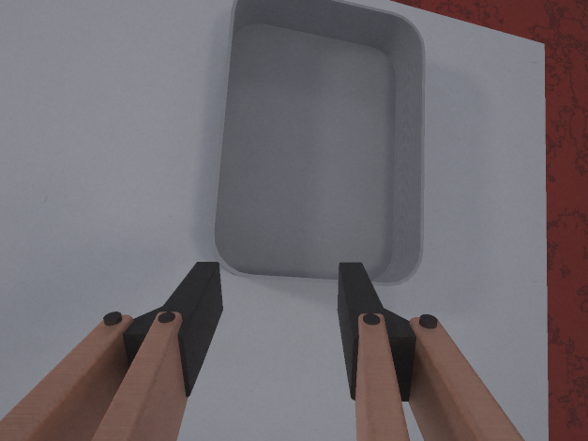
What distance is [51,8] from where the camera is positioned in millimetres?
389

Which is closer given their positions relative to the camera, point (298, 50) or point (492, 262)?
point (298, 50)

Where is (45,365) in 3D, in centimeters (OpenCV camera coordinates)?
(-23.4, 13.7, 34.5)

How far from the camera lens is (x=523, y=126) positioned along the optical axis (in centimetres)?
51.7

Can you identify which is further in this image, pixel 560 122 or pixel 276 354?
pixel 560 122

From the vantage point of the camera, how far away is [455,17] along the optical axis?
162.9 cm

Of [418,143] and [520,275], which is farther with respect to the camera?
[520,275]

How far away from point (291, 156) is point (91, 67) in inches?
9.17

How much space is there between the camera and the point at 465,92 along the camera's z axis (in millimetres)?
501

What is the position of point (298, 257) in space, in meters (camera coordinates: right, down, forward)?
(0.005, 0.042, 0.413)

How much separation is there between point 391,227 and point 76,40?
40.6 cm

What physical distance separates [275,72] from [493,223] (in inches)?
13.36

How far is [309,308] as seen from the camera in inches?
16.21

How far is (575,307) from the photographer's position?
1.58 meters

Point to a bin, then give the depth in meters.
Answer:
(320, 142), 0.438 meters

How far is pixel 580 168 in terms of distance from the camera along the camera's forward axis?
168.5 centimetres

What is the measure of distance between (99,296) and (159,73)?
24.5 centimetres

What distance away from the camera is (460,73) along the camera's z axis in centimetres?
50.3
